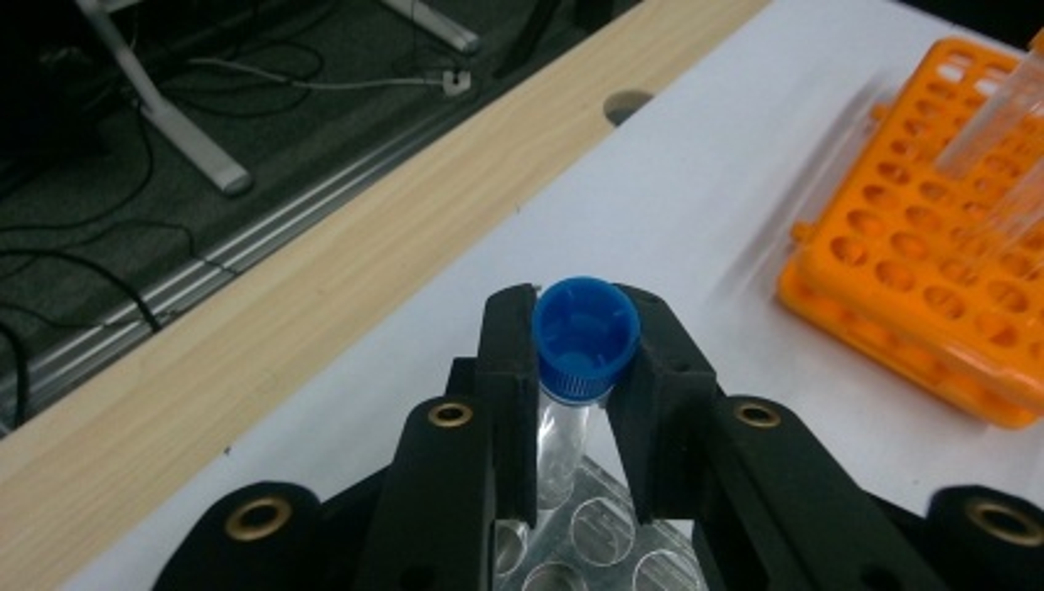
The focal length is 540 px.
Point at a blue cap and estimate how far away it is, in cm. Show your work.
Position in the image: (584, 313)
Edge pixels: (578, 279), (598, 401)
Apparent span = √((598 - 578)² + (401 - 279)²) = 124 px
Real span ≈ 2.2 cm
Depth = focal length · real span / apparent span = 540 · 2.2 / 124 = 9.6 cm
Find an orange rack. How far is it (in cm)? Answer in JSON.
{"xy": [899, 277], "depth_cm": 25.0}
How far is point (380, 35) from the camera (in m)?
1.54
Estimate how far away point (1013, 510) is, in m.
0.06
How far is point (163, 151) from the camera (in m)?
1.28
